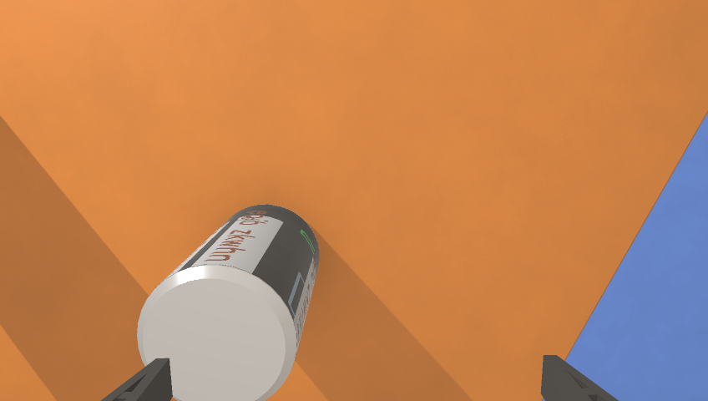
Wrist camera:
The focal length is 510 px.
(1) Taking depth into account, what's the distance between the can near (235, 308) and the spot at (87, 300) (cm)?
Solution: 18.5 cm
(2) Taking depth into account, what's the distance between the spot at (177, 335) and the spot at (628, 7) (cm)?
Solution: 29.4 cm
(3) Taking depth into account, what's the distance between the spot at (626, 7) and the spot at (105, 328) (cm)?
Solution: 37.9 cm
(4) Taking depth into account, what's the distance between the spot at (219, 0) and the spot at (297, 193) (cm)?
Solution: 12.1 cm
